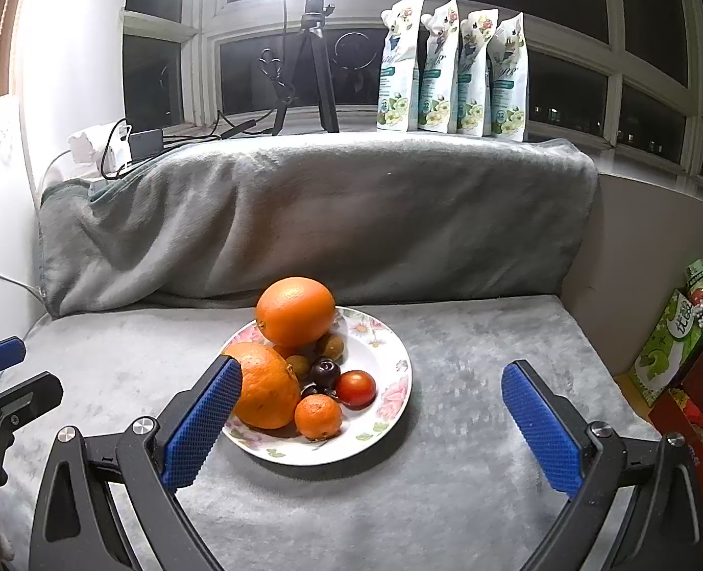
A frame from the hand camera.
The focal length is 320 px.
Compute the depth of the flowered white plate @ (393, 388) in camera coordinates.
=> ~24.9 cm
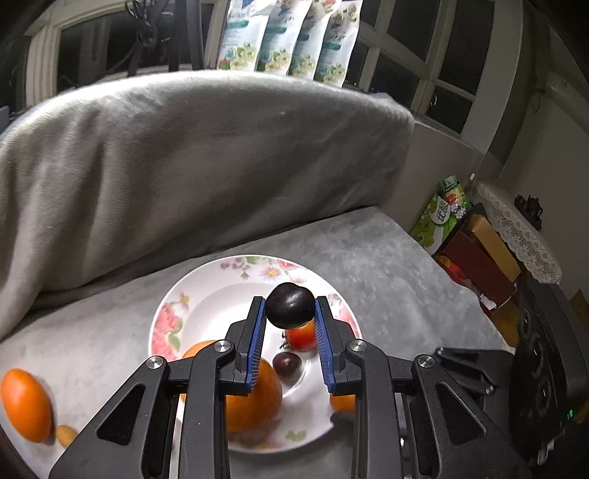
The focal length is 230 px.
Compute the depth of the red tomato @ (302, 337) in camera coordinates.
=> ~17.7 cm
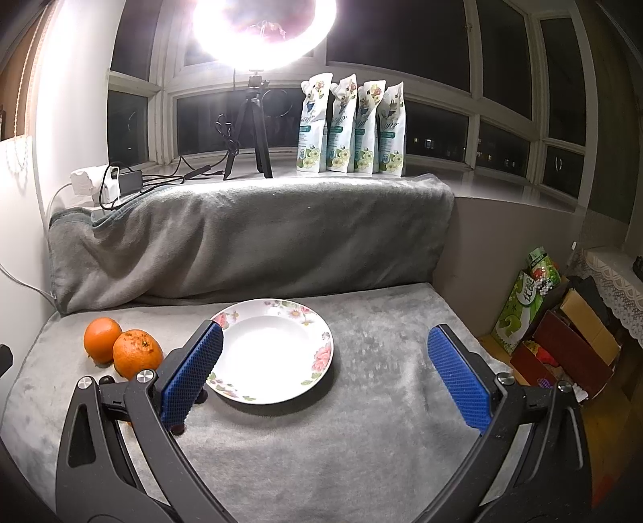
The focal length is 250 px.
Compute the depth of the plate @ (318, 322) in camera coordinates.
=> ~33.0 cm
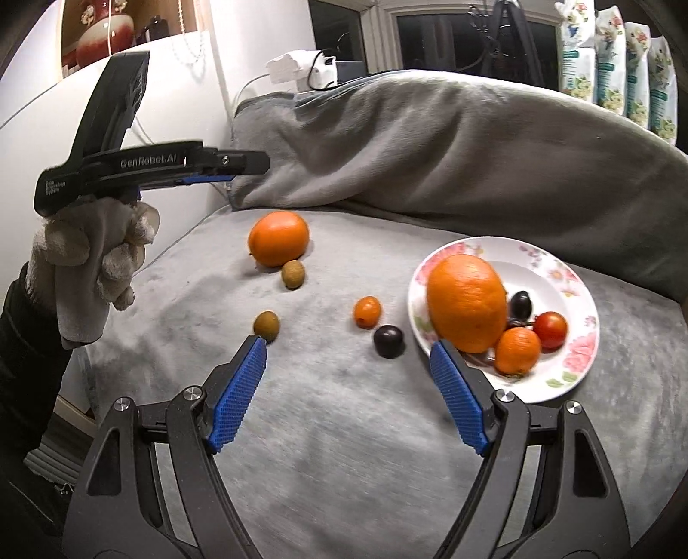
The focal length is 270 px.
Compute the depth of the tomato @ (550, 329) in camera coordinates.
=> ~15.9 cm
